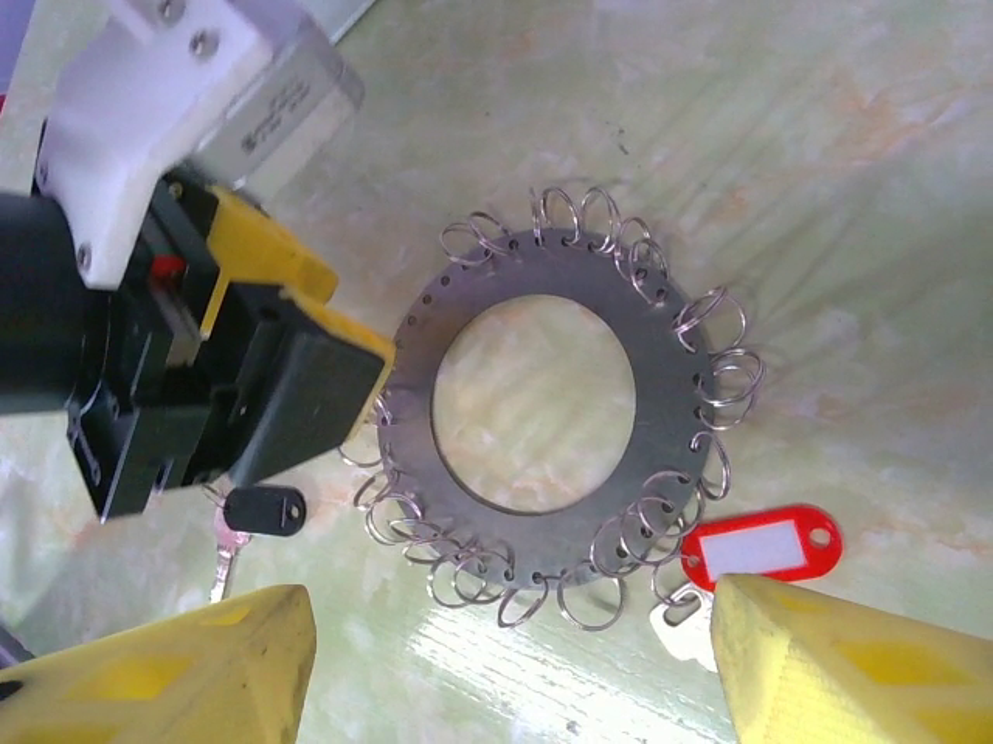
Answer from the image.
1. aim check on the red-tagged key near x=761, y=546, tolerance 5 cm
No
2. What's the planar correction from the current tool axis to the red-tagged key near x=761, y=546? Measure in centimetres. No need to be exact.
Right 8 cm / down 6 cm
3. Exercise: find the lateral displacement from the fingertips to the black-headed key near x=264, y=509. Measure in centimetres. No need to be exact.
Left 11 cm
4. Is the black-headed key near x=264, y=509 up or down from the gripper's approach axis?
Down
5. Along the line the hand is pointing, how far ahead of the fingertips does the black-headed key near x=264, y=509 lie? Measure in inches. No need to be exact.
6 in
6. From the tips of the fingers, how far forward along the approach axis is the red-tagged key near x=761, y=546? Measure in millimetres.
83 mm
